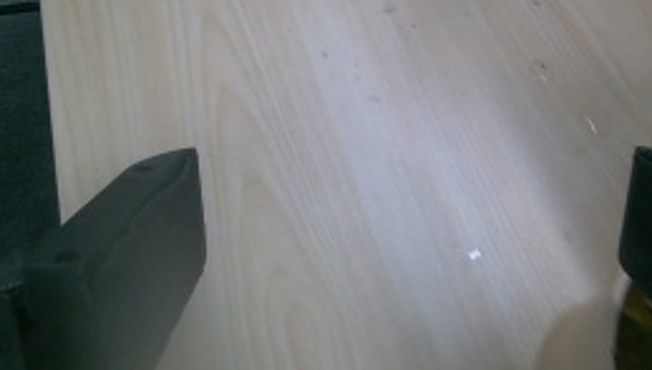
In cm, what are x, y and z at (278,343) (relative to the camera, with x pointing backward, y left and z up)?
(-18.9, 1.6, -5.3)

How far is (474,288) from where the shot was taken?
19.1 centimetres

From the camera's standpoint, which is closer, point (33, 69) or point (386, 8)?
point (386, 8)

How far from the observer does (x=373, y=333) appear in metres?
0.188

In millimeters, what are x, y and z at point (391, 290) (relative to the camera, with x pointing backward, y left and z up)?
(-193, -23, -37)

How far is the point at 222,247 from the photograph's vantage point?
20.4 centimetres

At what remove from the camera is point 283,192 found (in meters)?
0.210

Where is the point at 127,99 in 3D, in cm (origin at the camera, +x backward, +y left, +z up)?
(-23.2, 8.2, 3.6)

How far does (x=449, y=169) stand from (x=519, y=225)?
33 mm

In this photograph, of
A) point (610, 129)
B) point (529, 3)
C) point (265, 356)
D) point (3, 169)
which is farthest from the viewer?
point (3, 169)

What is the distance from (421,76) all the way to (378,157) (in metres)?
0.042

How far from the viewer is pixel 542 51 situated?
0.745 feet

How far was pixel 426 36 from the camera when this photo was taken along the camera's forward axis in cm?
23.4

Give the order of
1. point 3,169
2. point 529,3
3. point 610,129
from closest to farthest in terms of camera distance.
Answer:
point 610,129, point 529,3, point 3,169

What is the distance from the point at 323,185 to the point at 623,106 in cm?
12.7

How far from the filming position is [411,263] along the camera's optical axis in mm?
196

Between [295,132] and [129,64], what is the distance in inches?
3.20

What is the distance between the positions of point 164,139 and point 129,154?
0.015 m

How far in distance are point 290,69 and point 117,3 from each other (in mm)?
90

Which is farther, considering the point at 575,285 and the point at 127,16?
the point at 127,16

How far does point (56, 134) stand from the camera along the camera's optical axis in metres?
0.227

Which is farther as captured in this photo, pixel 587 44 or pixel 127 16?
pixel 127 16

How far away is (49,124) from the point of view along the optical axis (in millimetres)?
324
